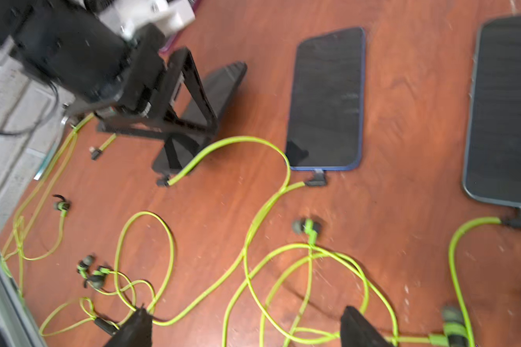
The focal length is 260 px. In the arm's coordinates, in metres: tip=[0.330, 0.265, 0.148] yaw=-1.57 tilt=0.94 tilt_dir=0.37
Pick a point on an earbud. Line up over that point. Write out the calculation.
Earbud: pixel (306, 226)
Spot straight below the gripper: (324, 306)
Offset right in the image: about -0.007 m
Offset up in the image: about 0.057 m
Image right, in the arm's axes = (cos(yaw), sin(yaw)) = (cos(-1.57), sin(-1.57)) = (0.001, -1.000)
Image up, in the arm's axes = (-sin(yaw), cos(yaw)) = (1.000, 0.001)
Move = offset right * image right + offset up * image up = -0.007 * (0.001, -1.000) + 0.057 * (1.000, 0.001) = (0.057, 0.007) m
Goal = tip + move = (0.330, 0.265) + (0.057, 0.007) = (0.387, 0.272) m
Length of the move = sqrt(0.057^2 + 0.007^2) = 0.057 m
Already lined up (within 0.02 m)? 0.057 >= 0.02, so no
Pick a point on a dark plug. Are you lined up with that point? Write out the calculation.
Dark plug: pixel (162, 181)
Spot straight below the gripper: (324, 306)
Offset right in the image: about -0.166 m
Offset up in the image: about 0.118 m
Image right, in the arm's axes = (cos(yaw), sin(yaw)) = (cos(-1.57), sin(-1.57)) = (0.001, -1.000)
Image up, in the arm's axes = (-sin(yaw), cos(yaw)) = (1.000, 0.001)
Move = offset right * image right + offset up * image up = -0.166 * (0.001, -1.000) + 0.118 * (1.000, 0.001) = (0.118, 0.166) m
Goal = tip + move = (0.330, 0.265) + (0.118, 0.166) = (0.448, 0.431) m
Length of the move = sqrt(0.118^2 + 0.166^2) = 0.204 m
Lined up (within 0.02 m)? 0.204 >= 0.02, so no
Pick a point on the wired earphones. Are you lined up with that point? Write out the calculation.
Wired earphones: pixel (240, 139)
Spot straight below the gripper: (324, 306)
Offset right in the image: about -0.075 m
Offset up in the image: about 0.155 m
Image right, in the arm's axes = (cos(yaw), sin(yaw)) = (cos(-1.57), sin(-1.57)) = (0.001, -1.000)
Image up, in the arm's axes = (-sin(yaw), cos(yaw)) = (1.000, 0.001)
Move = offset right * image right + offset up * image up = -0.075 * (0.001, -1.000) + 0.155 * (1.000, 0.001) = (0.155, 0.075) m
Goal = tip + move = (0.330, 0.265) + (0.155, 0.075) = (0.485, 0.340) m
Length of the move = sqrt(0.155^2 + 0.075^2) = 0.172 m
Lined up (within 0.02 m)? 0.172 >= 0.02, so no
